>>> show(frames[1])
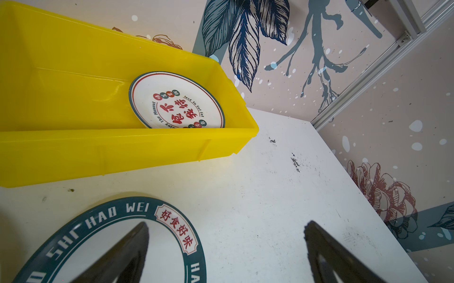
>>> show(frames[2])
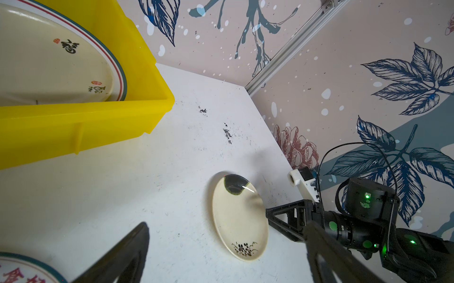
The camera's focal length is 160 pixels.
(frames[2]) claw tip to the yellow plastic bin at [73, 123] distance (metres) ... 0.161
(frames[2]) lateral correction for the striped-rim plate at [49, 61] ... left
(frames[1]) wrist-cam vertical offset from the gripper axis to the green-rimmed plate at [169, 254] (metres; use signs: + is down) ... 0.136
